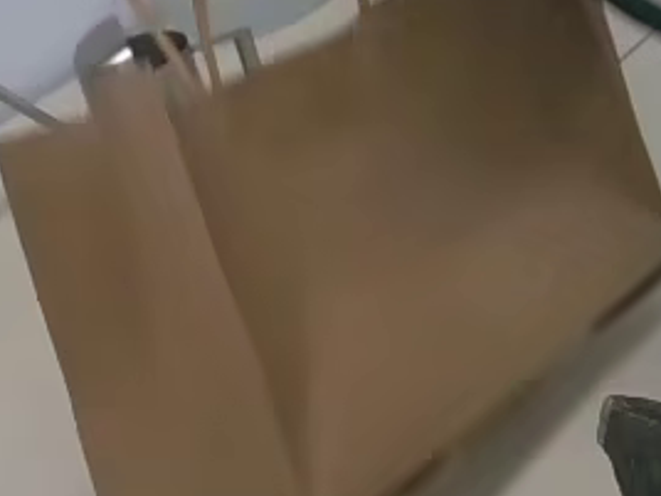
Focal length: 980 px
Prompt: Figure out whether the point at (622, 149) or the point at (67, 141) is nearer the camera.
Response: the point at (67, 141)

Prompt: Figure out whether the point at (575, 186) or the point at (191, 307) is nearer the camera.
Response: the point at (191, 307)

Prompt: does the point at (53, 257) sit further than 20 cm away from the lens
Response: yes

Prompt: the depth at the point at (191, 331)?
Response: 25.2 cm

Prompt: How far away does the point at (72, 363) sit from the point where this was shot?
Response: 28.1 cm

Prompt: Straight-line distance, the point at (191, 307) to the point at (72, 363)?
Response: 5.5 cm

